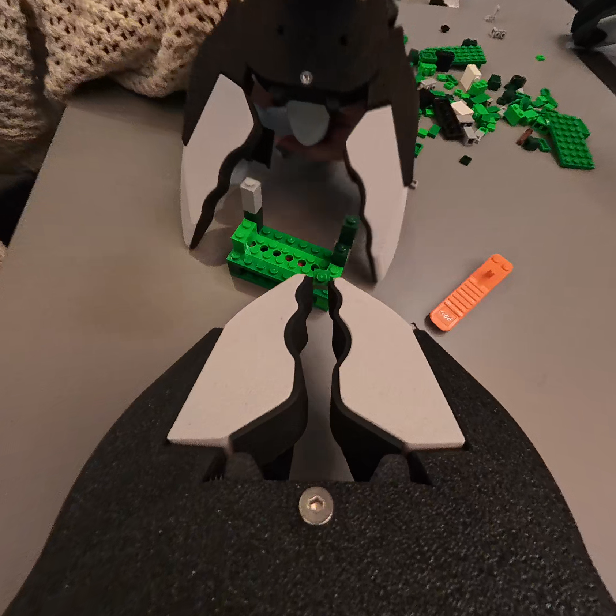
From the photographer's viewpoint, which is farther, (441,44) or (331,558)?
(441,44)

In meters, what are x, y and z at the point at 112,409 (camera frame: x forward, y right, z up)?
(0.147, -0.093, -0.048)

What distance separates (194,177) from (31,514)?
16.9cm

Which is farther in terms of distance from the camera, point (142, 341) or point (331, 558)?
point (142, 341)

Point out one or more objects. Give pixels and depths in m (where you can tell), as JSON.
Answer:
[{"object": "small green brick", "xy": [321, 277]}, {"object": "orange brick separator", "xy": [470, 293], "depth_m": 0.183}, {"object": "green plate", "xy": [571, 141], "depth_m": 0.263}]

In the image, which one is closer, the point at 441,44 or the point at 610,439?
the point at 610,439

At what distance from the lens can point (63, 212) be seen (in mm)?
195

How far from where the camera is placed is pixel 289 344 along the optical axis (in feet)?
0.30

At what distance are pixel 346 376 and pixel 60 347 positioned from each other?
158mm

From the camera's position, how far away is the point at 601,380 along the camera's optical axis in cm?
16.9

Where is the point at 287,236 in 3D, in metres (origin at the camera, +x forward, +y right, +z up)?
(0.179, -0.012, 0.044)

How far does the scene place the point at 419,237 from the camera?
0.21m

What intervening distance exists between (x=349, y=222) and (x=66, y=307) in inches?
6.33

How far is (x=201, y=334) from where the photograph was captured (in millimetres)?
166

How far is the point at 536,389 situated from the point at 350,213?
0.16 metres

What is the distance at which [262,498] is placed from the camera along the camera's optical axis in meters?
0.05

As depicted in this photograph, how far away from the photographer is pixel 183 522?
49 mm

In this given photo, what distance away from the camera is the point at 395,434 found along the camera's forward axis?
0.06 metres
